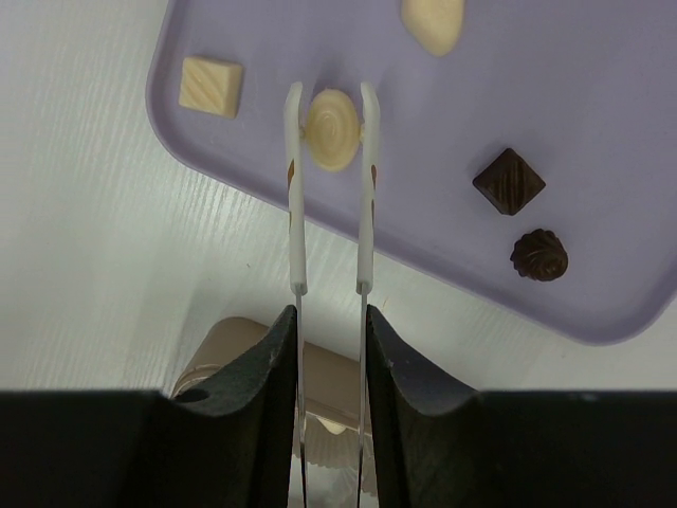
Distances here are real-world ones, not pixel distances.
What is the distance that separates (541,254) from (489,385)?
0.098 metres

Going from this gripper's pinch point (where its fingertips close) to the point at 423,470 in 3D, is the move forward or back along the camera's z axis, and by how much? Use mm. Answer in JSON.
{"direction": "back", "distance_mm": 93}

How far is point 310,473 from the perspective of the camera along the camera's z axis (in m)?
0.295

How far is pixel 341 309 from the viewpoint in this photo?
25.5 centimetres

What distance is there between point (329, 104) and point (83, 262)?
179mm

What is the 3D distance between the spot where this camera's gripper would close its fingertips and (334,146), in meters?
0.079

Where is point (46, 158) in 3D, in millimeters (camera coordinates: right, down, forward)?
(-162, -54, 228)

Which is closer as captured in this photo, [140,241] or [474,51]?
[474,51]

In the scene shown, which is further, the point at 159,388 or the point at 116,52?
the point at 159,388

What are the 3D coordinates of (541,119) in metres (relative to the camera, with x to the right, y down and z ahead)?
(0.107, -0.071, 0.215)

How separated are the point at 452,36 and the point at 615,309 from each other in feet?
0.609

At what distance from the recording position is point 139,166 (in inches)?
8.99

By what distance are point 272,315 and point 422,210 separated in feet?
0.365

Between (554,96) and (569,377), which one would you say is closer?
(554,96)

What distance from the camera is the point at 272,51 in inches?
8.11

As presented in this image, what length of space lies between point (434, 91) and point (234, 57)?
103mm

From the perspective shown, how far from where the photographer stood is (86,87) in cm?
21.5

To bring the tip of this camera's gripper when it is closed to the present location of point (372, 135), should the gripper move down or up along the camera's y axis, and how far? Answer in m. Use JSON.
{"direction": "up", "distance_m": 0.070}

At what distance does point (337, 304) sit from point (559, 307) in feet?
0.439

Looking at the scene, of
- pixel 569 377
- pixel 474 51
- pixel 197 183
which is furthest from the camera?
pixel 569 377

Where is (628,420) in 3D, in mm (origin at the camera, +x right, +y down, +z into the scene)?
(23, 13, 33)

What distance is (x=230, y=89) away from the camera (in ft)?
0.660

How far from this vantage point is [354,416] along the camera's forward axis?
0.714 ft

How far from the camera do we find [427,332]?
0.849 ft

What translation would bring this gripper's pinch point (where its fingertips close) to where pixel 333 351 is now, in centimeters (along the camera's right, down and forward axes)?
(0.0, 4.1, 11.6)

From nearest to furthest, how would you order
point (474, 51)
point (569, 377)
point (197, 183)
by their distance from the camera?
point (474, 51) < point (197, 183) < point (569, 377)

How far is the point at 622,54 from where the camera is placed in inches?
8.00
